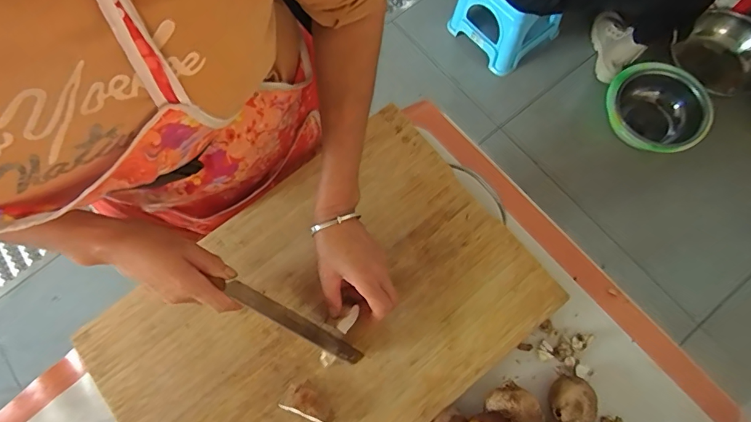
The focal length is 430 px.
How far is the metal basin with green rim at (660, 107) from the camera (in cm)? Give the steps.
Edge pixels: (605, 107), (713, 107)
Physical size ≈ 32.3 cm
Size in pixels = 713 - 605 = 108 px
Depth = focal length · physical size / size in pixels = 430 · 32.3 / 108 = 128.6 cm
